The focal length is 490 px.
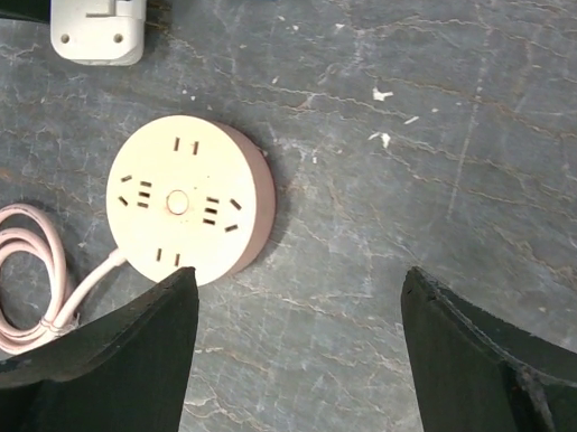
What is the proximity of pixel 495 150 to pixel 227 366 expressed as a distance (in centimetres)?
20.6

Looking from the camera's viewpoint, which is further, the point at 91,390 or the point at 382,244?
the point at 382,244

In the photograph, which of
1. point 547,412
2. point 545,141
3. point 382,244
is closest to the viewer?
point 547,412

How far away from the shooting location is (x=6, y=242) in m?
0.361

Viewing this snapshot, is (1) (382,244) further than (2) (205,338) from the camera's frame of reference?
No

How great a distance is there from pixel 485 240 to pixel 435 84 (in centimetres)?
8.8

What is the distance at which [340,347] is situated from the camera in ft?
0.933

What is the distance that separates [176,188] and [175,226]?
22 millimetres

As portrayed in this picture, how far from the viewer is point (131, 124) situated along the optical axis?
1.067 ft

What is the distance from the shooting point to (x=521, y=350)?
82 millimetres

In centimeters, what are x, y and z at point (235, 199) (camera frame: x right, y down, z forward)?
(-2.9, -0.9, 27.0)

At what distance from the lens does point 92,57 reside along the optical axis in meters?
0.303

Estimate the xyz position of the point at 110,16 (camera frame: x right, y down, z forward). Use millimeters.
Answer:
(-106, -120, 294)

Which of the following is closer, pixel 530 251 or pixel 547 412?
pixel 547 412

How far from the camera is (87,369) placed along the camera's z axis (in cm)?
7.5

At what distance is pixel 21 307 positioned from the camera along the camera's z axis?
1.203 ft

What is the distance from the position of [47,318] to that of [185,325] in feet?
0.796

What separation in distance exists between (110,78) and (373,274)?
0.710 ft

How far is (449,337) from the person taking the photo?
0.323ft

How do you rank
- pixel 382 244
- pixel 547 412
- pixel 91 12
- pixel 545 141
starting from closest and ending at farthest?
pixel 547 412, pixel 545 141, pixel 382 244, pixel 91 12

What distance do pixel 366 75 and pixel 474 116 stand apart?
0.063m

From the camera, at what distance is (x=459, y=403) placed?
9.3 centimetres

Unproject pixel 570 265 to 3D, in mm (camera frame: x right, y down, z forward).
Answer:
(144, 25, 240)
